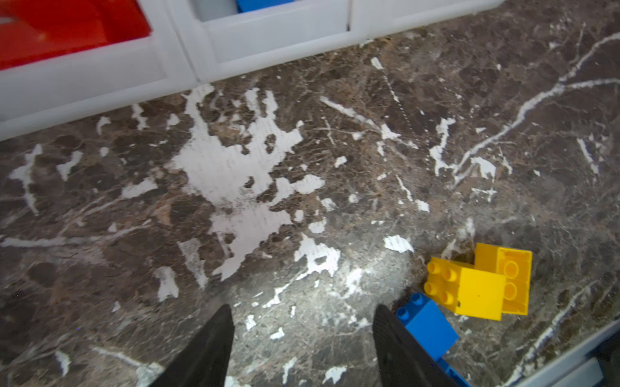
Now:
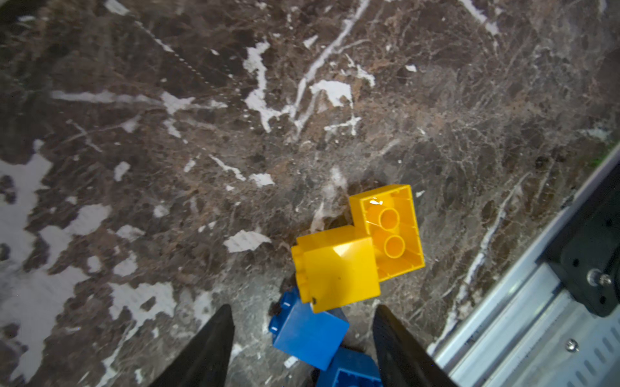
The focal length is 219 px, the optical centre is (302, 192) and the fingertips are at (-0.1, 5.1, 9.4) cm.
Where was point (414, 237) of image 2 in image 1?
[524, 290]
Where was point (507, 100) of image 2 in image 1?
[594, 221]
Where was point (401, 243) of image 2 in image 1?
[514, 290]
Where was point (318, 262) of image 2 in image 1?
[469, 278]
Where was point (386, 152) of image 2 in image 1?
[506, 222]
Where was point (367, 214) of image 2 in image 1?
[500, 259]
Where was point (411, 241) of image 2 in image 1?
[521, 292]
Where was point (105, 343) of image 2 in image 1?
[282, 275]
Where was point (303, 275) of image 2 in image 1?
[447, 284]
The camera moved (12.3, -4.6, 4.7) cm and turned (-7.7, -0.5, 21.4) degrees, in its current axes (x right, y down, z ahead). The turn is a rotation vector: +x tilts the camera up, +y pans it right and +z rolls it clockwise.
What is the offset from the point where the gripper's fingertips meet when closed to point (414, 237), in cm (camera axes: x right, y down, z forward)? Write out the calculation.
In image 1: (524, 290)
Lens distortion: small
With the camera's turn undone = (524, 290) rotated by (7.7, 0.5, -21.4) degrees = (537, 173)
Parallax in x = 537 - 414 = 123 px
Pixels from centre = 537 - 302 = 235 px
Depth = (focal length * move right - pixels from centre * move ahead) / parallax = (219 * 12.3 - 235 * 4.7) / 123 = (2693.7 - 1104.5) / 123 = 1589.2 / 123 = 12.9 cm
Right of the camera: about 6.7 cm
Down from the camera: about 2.5 cm
From the fingertips = (right, down, depth) - fingertips = (6.7, 2.5, 12.9) - (-0.1, 5.1, 9.4) = (6.8, -2.6, 3.5) cm
Would the fingertips close on that exact spot? no
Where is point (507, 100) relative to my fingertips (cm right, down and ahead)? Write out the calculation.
In image 1: (594, 221)
Lens distortion: small
With the camera's turn undone = (594, 221) rotated by (7.7, 0.5, -21.4) degrees = (591, 80)
Parallax in x = 591 - 507 = 84 px
Pixels from centre = 591 - 302 = 289 px
Depth = (focal length * move right - pixels from centre * move ahead) / parallax = (219 * 12.3 - 289 * 4.7) / 84 = (2693.7 - 1358.3) / 84 = 1335.4 / 84 = 15.9 cm
Right of the camera: about 15.0 cm
Down from the camera: about -6.3 cm
From the fingertips = (right, down, depth) - fingertips = (15.0, -6.3, 15.9) - (-0.1, 5.1, 9.4) = (15.1, -11.4, 6.5) cm
Would the fingertips close on that exact spot? no
